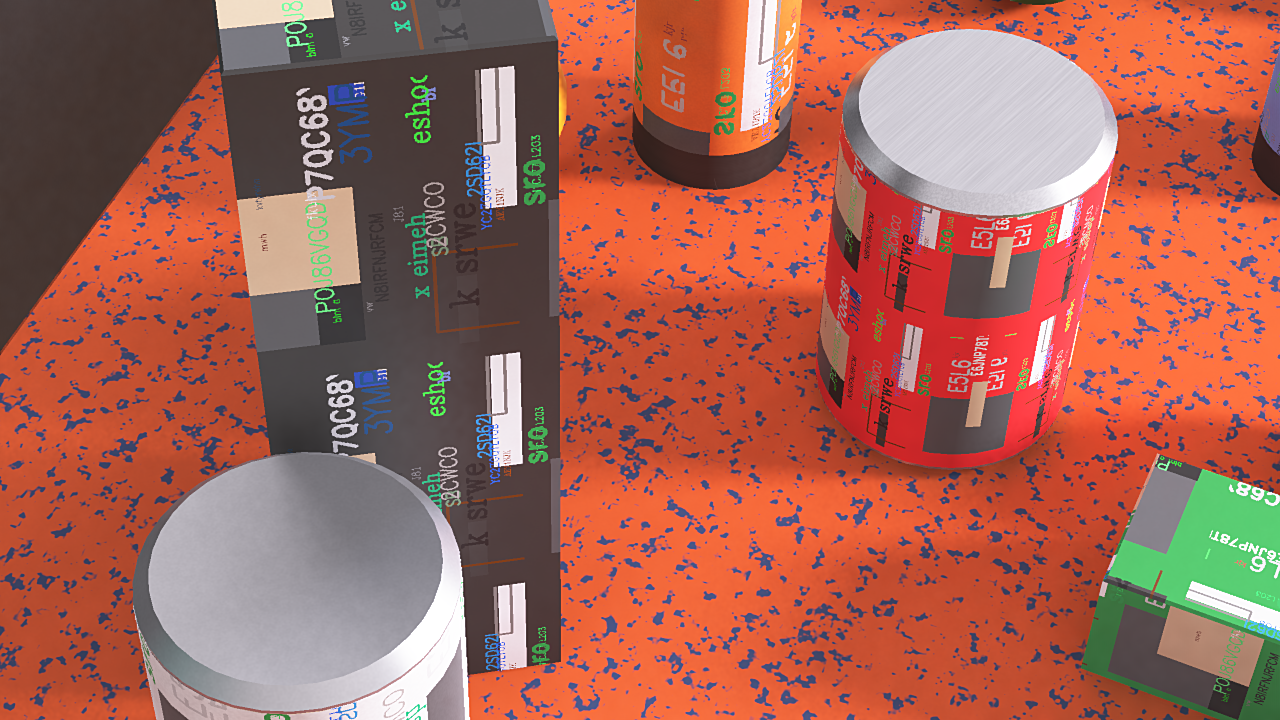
How much jaw opening does the can at (960, 245) require? Answer: 7.2 cm
So how long's the can at (960, 245)? Answer: 12.6 cm
How far back from the lens is the can at (960, 245)? Answer: 67.1 cm
